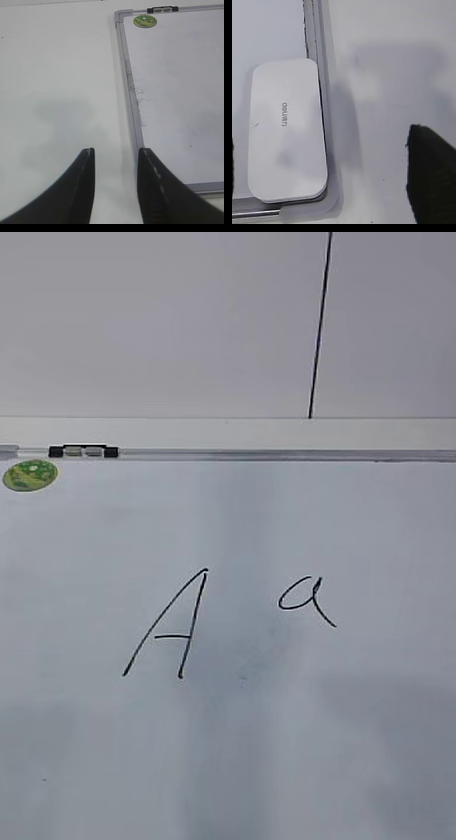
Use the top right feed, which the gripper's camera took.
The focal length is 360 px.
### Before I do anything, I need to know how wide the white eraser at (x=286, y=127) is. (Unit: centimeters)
About 6.1 centimeters.

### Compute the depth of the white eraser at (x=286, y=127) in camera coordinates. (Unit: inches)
Maybe 11.5 inches.

